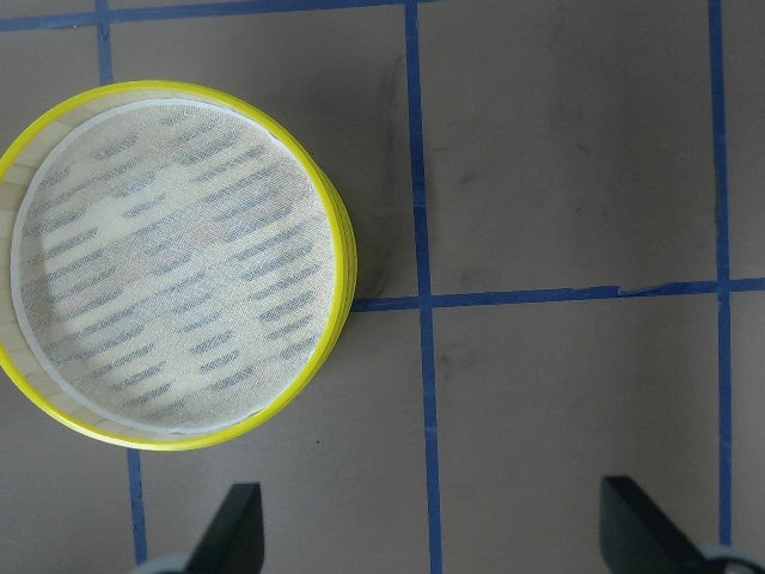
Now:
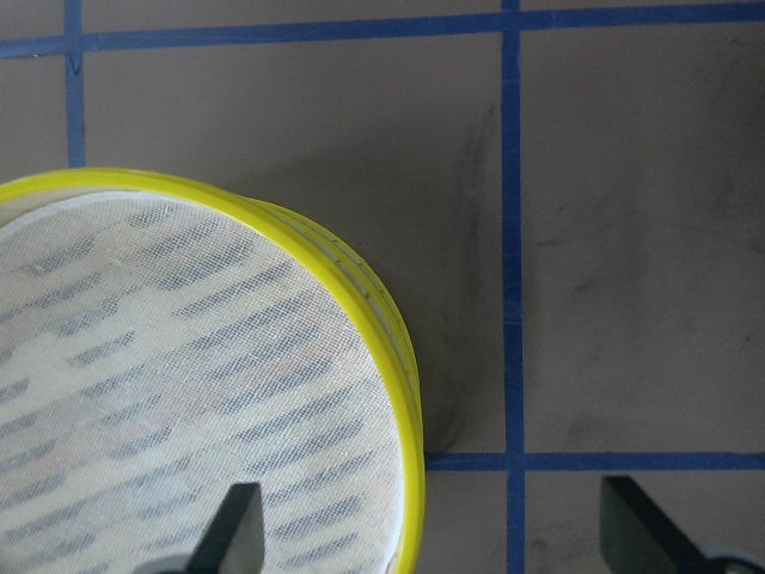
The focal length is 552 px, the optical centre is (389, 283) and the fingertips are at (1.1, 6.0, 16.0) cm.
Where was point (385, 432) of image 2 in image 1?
[327, 248]
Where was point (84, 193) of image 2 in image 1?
[132, 101]
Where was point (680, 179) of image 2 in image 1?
[528, 103]
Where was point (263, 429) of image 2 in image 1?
[250, 251]
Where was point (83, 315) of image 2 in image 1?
[132, 183]
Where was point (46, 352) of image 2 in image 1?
[108, 208]
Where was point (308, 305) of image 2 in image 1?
[276, 171]
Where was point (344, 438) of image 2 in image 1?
[302, 254]
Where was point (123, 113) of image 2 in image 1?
[141, 65]
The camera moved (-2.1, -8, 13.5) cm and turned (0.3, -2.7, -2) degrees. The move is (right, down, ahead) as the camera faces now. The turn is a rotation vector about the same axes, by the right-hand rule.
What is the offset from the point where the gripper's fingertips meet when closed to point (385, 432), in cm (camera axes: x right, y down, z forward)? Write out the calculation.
Same point in image 1: (327, 248)
Lens distortion: small
Corrected for the turn = (327, 248) rotated by (-0.3, 2.7, 2) degrees = (354, 249)
Disparity in y = 249 − 432 = -183 px
Pixels from centre = 249 − 283 = -34 px
Depth = (focal length × move down − pixels from centre × move ahead) / disparity = (552 × (-8) − (-34) × 13.5) / (-183) = (-4416 − (-459)) / (-183) = -3957 / (-183) = 21.6 cm
Right of the camera = (x − centre x) × depth / focal length = (385 − 389) × 21.6 / 552 = -0.2 cm
Down from the camera = (y − centre y) × depth / focal length = (432 − 283) × 21.6 / 552 = 5.8 cm
Offset = (right, down, depth) − fingertips = (-0.2, 5.8, 21.6) − (1.1, 6.0, 16.0) = (-1.3, -0.2, 5.6) cm
Is that point where the fingertips would close? no
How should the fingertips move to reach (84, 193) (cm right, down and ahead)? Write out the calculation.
Same point in image 1: (132, 101)
Lens distortion: small
Corrected for the turn = (132, 101) rotated by (-0.3, 2.7, 2) degrees = (170, 100)
Disparity in y = 100 − 193 = -93 px
Pixels from centre = 100 − 283 = -183 px
Depth = (focal length × move down − pixels from centre × move ahead) / disparity = (552 × (-8) − (-183) × 13.5) / (-93) = (-4416 − (-2470.5)) / (-93) = -1945.5 / (-93) = 20.9 cm
Right of the camera = (x − centre x) × depth / focal length = (84 − 389) × 20.9 / 552 = -11.5 cm
Down from the camera = (y − centre y) × depth / focal length = (193 − 283) × 20.9 / 552 = -3.4 cm
Offset = (right, down, depth) − fingertips = (-11.5, -3.4, 20.9) − (1.1, 6.0, 16.0) = (-12.6, -9.4, 4.9) cm
Is that point where the fingertips would close? no
